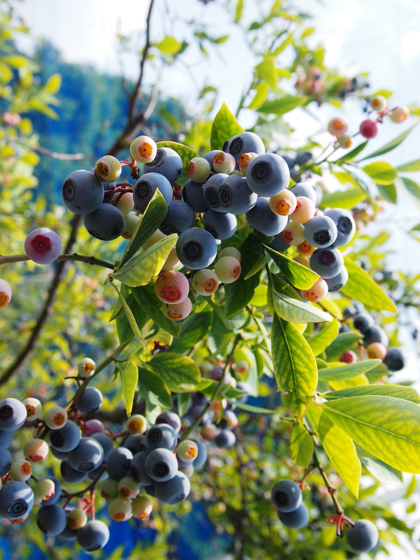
From the ripe blue blueberry at (268,174) to the blueberry at (82,192) it is 6.3cm.
The blueberry at (82,192) sits 20.3cm from the camera.
The depth of the leaf with serrated edge at (293,366) is 21.2cm.
The photo places the spot at (327,260) at a depth of 21.8cm.
